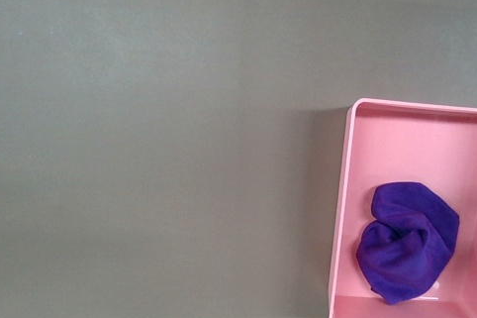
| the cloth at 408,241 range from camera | 55.4 cm |
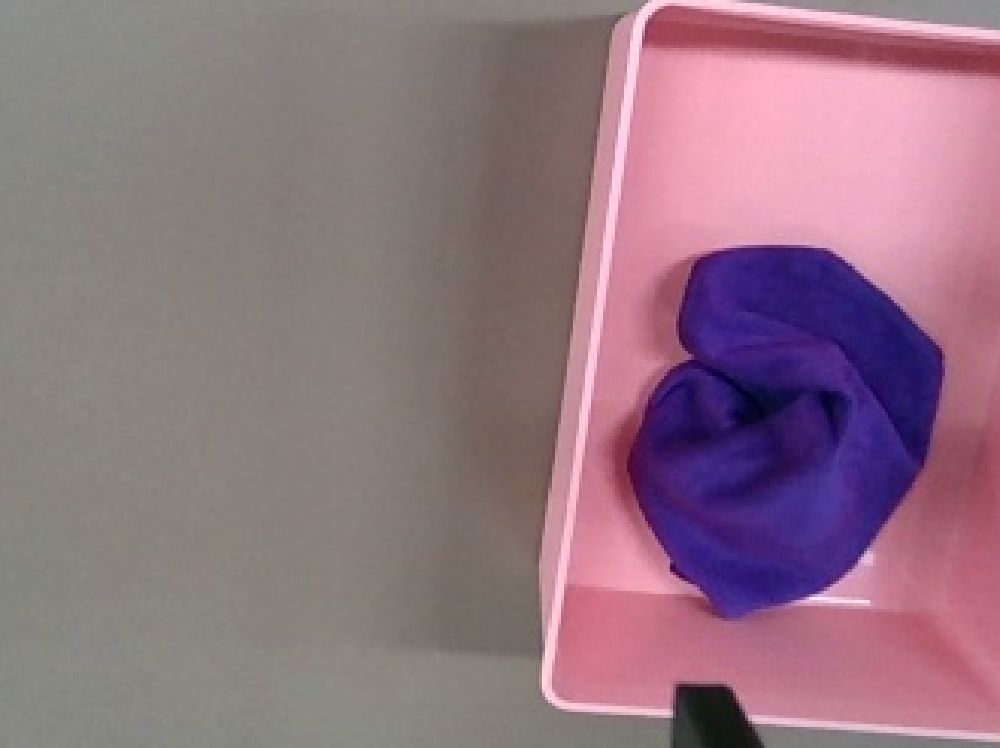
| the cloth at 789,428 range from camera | 55.7 cm |
